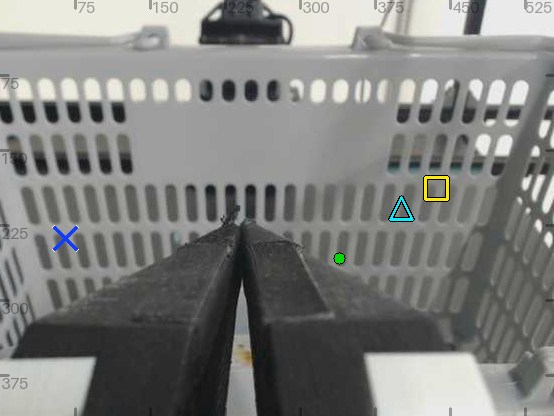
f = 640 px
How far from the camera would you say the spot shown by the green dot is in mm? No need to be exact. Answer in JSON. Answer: {"estimate_mm": 552}
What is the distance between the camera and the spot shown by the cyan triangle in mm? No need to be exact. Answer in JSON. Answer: {"estimate_mm": 533}
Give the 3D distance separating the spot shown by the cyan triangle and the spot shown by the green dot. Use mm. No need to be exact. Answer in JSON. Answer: {"estimate_mm": 68}
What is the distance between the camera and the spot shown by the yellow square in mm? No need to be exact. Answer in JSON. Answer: {"estimate_mm": 513}
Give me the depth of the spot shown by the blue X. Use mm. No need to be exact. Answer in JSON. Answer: {"estimate_mm": 520}
